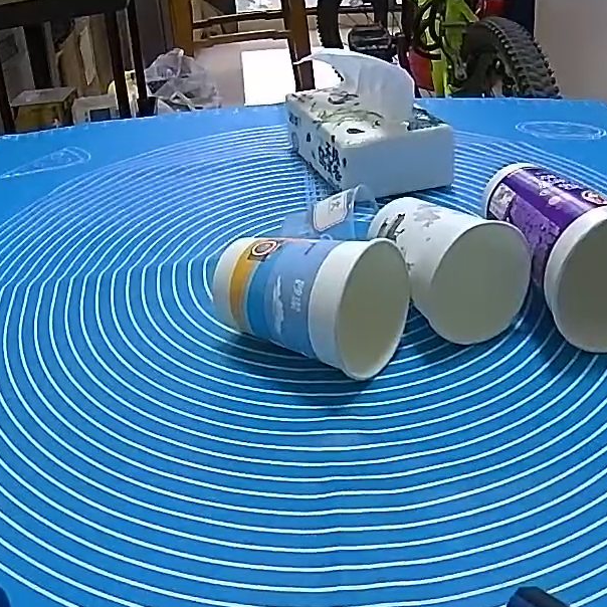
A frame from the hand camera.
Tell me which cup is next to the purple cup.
The mostly white cup with grey markings is next to the purple cup.
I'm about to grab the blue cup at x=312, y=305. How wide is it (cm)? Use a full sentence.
The width across the blue cup at x=312, y=305 works out to 5.8 centimeters.
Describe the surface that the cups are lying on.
A blue surface with white concentric rings
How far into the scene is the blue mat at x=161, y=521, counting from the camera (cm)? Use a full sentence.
Measured from the camera, the blue mat at x=161, y=521 is 31.5 centimeters away.
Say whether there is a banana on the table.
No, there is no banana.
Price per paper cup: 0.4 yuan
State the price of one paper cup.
0.4 yuan
